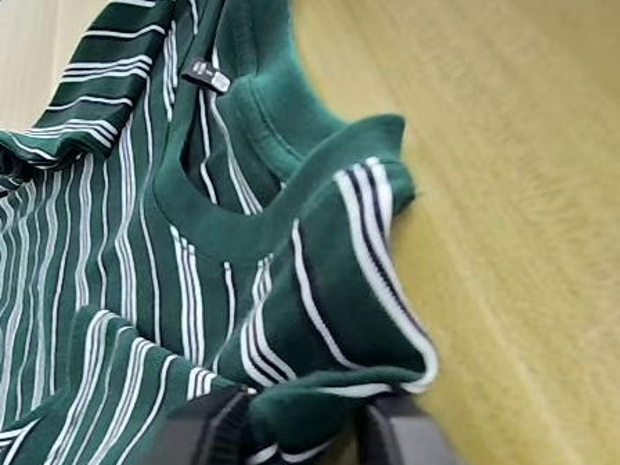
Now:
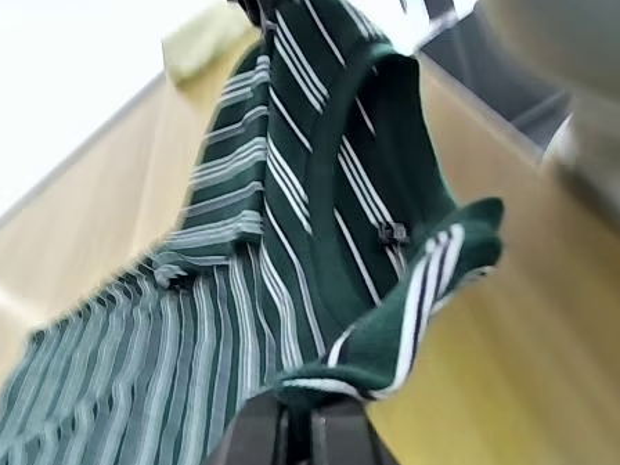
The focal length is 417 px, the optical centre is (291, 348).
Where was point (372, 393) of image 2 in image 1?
on the gripper
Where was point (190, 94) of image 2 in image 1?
out of view
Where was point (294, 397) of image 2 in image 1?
on the gripper
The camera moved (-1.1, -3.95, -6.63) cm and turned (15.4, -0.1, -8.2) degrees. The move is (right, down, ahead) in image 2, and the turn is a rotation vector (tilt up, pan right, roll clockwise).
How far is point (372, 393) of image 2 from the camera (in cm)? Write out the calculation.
In image 1: it moves with the camera, so can't triangulate
Depth ≈ 9.1 cm
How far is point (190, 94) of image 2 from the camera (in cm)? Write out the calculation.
In image 1: out of view, so can't triangulate
Depth ≈ 57.1 cm
